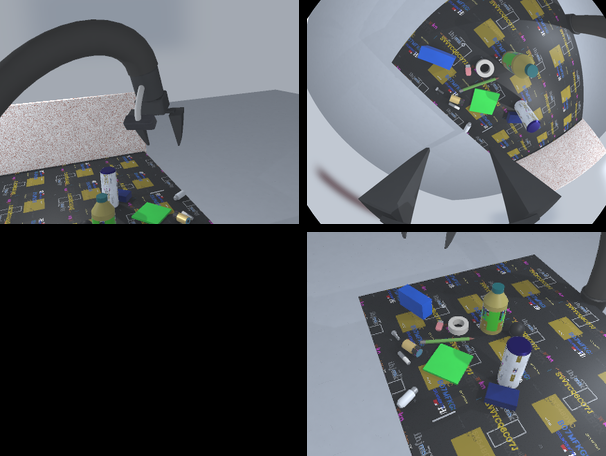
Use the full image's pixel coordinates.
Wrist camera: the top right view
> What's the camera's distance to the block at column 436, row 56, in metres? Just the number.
0.270
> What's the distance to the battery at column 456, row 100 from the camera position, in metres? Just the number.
0.377
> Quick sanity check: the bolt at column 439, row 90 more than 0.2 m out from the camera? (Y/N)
Y.
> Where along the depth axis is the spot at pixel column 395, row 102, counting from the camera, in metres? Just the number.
1.216
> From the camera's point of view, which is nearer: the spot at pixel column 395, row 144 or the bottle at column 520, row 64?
bottle at column 520, row 64
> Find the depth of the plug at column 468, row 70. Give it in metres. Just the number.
0.330
